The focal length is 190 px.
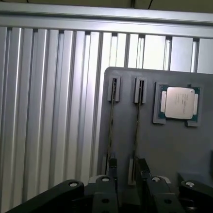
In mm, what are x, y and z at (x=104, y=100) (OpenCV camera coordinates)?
(-2, -8, 276)

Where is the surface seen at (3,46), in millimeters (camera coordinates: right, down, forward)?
(-157, -91, 293)

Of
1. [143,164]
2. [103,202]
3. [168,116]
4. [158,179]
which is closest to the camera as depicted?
[103,202]

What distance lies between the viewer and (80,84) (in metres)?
0.287

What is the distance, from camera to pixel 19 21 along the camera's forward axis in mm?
292

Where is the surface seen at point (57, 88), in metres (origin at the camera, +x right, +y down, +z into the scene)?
(-0.074, -0.027, 0.289)

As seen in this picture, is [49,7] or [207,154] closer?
[207,154]

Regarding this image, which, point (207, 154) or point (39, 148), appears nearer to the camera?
point (207, 154)

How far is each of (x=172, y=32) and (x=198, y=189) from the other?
0.243 meters

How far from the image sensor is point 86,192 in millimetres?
100

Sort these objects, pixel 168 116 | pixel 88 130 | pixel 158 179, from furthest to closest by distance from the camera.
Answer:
1. pixel 88 130
2. pixel 168 116
3. pixel 158 179

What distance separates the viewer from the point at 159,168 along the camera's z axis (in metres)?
0.270

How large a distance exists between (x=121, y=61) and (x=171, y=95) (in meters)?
0.088

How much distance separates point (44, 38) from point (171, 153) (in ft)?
0.822

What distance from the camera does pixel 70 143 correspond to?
0.942 ft

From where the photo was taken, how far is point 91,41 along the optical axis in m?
0.285

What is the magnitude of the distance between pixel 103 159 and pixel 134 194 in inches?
2.64

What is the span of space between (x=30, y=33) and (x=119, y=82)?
0.159 metres

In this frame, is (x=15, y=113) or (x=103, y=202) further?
(x=15, y=113)

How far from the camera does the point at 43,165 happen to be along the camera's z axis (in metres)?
0.289

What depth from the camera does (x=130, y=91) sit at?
0.272 m

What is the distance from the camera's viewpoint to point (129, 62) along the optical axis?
28.0 cm
